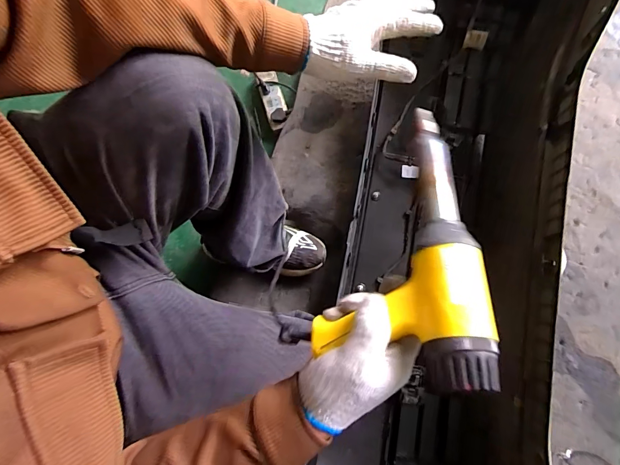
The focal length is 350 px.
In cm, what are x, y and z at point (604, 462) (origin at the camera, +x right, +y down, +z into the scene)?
(61.5, 48.0, 71.2)

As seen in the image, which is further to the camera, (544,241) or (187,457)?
(544,241)

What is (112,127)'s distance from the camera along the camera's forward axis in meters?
0.342

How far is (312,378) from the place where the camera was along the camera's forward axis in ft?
1.035

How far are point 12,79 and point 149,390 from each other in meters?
0.375

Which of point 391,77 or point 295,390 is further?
point 391,77

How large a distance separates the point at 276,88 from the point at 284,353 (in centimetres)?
66.0

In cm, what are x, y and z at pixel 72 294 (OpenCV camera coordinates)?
(-19.0, 5.0, 28.7)

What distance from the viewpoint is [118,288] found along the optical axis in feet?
1.421

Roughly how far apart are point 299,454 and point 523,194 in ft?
2.427

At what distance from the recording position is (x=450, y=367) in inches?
10.79

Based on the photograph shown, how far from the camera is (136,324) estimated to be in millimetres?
447

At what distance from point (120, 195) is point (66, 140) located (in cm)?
7.2

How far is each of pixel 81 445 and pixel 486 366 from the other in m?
0.299

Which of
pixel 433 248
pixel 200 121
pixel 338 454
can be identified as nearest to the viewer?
pixel 433 248

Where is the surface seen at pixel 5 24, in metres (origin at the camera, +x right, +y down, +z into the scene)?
(-0.231, -0.158, 0.272)

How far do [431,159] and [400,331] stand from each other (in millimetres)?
184

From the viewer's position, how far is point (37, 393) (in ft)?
0.762

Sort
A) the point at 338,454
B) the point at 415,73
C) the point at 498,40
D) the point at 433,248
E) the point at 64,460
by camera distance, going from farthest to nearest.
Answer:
the point at 498,40
the point at 338,454
the point at 415,73
the point at 433,248
the point at 64,460

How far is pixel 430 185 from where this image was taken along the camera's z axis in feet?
1.170

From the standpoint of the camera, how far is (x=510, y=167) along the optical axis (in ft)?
2.665

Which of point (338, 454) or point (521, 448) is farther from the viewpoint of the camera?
point (338, 454)

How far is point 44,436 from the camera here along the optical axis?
0.744ft
